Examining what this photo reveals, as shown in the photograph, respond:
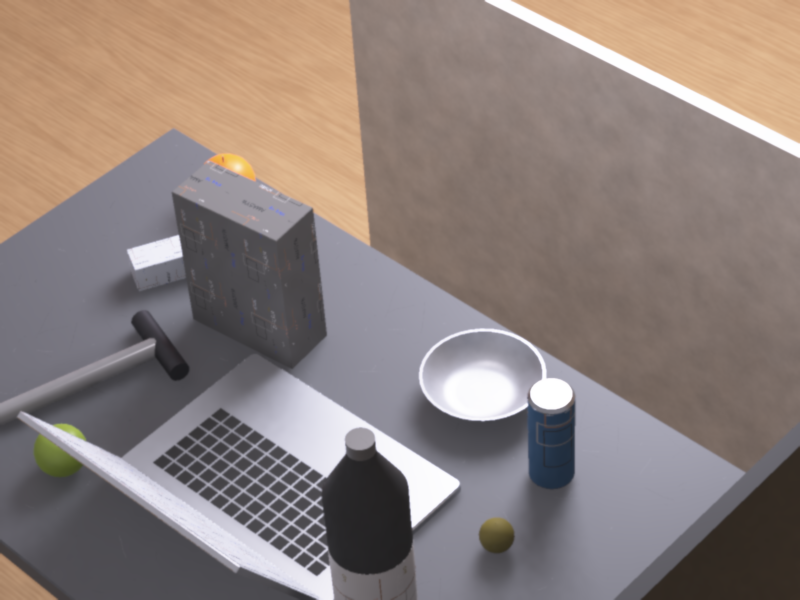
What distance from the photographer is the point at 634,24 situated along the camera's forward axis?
13.833ft

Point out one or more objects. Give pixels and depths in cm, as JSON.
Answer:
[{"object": "box", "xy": [251, 263], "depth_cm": 246.4}, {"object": "laptop", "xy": [253, 474], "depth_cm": 241.5}]

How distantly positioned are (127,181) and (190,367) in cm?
37.0

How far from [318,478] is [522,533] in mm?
244

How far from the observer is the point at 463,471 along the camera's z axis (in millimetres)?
2419

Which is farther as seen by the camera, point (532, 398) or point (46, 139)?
point (46, 139)

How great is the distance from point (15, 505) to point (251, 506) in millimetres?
277

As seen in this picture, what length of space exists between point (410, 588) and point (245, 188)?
0.558 metres

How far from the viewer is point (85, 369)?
8.315 ft

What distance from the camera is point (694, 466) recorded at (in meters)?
2.405

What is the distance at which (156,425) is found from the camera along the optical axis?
98.29 inches

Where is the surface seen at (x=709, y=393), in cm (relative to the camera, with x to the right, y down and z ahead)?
(44.0, 13.3, 298.7)

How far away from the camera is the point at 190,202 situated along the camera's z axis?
246.5 centimetres

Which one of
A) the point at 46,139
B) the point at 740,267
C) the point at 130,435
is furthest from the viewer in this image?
the point at 46,139

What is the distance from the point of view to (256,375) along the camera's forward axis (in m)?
2.530

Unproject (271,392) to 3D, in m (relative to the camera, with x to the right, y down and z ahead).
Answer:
(-0.153, 0.110, 2.509)

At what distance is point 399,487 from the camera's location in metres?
2.080

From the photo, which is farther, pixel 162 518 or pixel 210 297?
pixel 210 297
